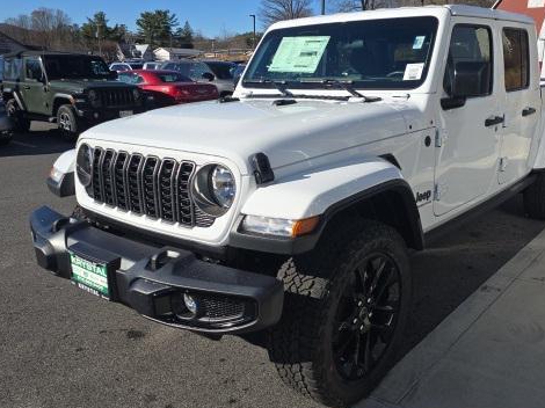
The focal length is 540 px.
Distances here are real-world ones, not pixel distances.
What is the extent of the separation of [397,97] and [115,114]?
29.1ft

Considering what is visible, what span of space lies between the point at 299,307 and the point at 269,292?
0.27m

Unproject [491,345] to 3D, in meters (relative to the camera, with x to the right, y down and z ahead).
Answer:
(1.28, 0.83, 3.10)

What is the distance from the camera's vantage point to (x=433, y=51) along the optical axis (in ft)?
10.8

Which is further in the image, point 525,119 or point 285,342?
point 525,119

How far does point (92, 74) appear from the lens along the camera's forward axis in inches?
479

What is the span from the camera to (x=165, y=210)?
2575 mm

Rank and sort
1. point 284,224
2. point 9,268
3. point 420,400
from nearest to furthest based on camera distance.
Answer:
point 284,224 → point 420,400 → point 9,268

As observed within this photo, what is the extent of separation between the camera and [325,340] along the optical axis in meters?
2.36

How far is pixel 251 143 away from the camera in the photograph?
7.92ft

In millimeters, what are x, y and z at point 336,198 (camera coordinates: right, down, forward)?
(277, -22, 2308)

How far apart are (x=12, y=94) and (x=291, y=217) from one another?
12217mm

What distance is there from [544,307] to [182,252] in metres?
2.54

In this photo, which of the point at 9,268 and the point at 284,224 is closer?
the point at 284,224

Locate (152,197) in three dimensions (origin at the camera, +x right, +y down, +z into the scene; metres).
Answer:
(-0.57, -0.03, 2.64)

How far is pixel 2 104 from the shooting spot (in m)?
10.5

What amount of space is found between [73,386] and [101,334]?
556 millimetres

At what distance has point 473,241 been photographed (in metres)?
4.90

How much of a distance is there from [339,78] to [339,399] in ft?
6.67

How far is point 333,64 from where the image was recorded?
3648mm

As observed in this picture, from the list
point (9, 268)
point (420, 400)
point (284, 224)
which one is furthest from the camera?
point (9, 268)

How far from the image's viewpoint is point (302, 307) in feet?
7.62

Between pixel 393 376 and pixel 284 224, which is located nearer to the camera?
pixel 284 224
